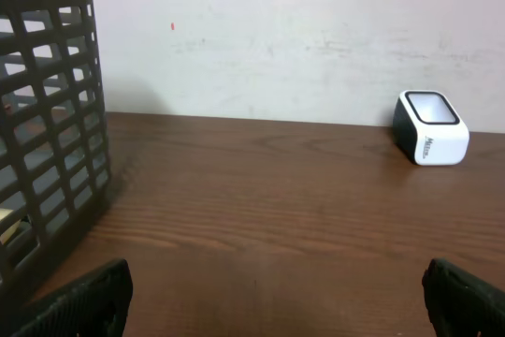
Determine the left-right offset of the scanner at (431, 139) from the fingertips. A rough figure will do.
right by 24 cm
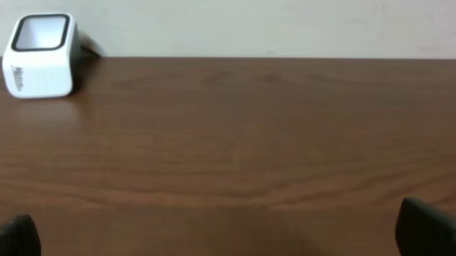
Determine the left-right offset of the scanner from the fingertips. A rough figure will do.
left by 22 cm
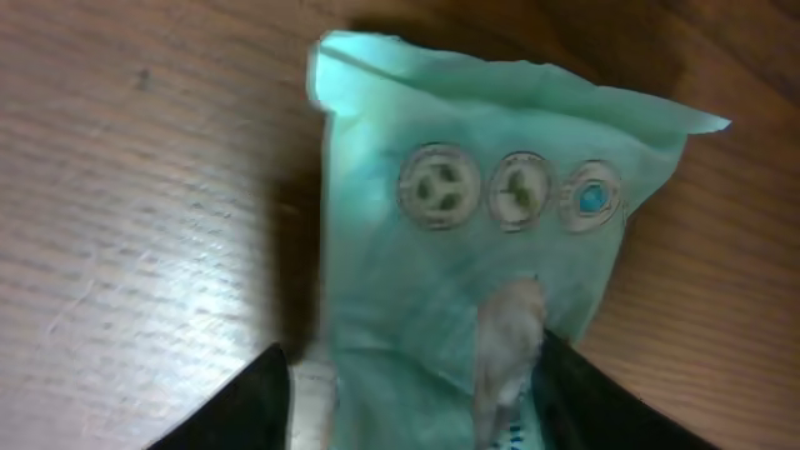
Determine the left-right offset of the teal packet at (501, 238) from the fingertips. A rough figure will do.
right by 2 cm
